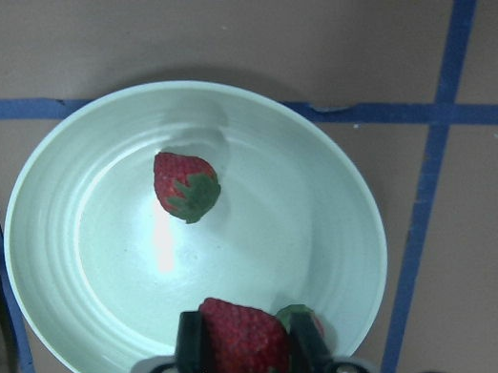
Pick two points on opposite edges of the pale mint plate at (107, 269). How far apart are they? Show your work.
Real span ≈ 18.5 cm
Opposite edges: (6, 254), (374, 201)
Span in the image = √((374 - 6)² + (254 - 201)²) = 372 px
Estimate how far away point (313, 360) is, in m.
0.122
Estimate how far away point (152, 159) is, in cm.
22.5
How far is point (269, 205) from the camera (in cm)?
23.2
